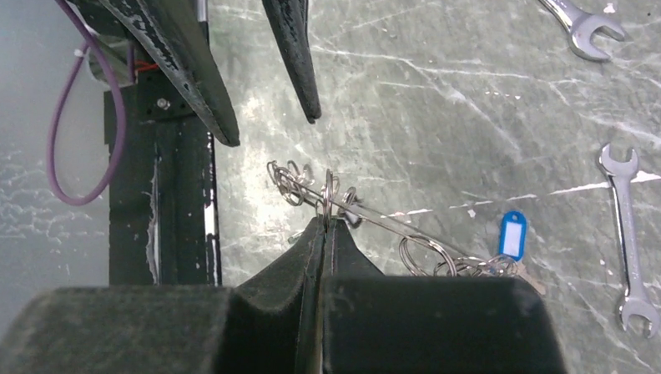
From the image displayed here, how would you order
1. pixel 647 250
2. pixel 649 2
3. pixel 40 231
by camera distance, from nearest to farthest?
pixel 647 250
pixel 649 2
pixel 40 231

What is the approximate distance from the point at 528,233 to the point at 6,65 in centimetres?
63.1

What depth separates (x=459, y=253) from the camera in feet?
1.116

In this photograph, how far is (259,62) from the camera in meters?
0.408

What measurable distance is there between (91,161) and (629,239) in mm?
555

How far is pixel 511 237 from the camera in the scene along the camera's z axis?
1.085 feet

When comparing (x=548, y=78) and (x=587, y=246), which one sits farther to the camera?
(x=548, y=78)

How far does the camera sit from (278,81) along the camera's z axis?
401 millimetres

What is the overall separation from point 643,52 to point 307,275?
44.0 centimetres

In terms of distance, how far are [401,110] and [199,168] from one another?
225 mm

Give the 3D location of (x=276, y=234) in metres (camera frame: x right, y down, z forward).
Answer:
(-0.054, 0.048, 0.371)

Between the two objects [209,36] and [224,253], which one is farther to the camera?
[209,36]

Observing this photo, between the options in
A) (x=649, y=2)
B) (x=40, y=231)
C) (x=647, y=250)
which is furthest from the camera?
(x=40, y=231)

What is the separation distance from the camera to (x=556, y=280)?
1.059 ft

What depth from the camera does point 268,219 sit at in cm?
37.5

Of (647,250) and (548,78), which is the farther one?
(548,78)

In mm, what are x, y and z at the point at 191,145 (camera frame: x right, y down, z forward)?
(-152, -45, 401)

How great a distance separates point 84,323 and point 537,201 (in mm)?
375

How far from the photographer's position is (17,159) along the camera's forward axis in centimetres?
43.0

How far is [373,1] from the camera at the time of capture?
15.77 inches

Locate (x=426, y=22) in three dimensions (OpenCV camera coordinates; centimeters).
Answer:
(10.5, -17.8, 38.6)

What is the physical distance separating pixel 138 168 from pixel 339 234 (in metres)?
0.351

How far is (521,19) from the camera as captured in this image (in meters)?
0.371
